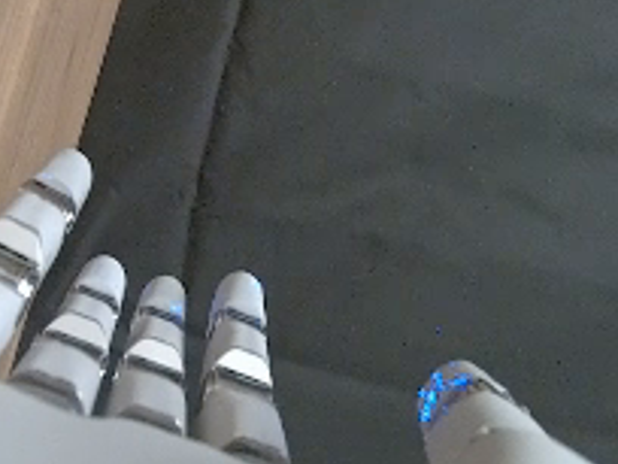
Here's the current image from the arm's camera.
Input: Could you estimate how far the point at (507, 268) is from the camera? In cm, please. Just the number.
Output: 51.9
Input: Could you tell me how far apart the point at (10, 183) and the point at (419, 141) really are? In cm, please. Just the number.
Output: 29.0
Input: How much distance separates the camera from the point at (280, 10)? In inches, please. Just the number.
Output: 18.9
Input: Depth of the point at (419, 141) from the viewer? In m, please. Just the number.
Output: 0.503
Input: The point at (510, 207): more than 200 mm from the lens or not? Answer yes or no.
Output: Yes.
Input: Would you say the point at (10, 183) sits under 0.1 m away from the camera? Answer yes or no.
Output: No.
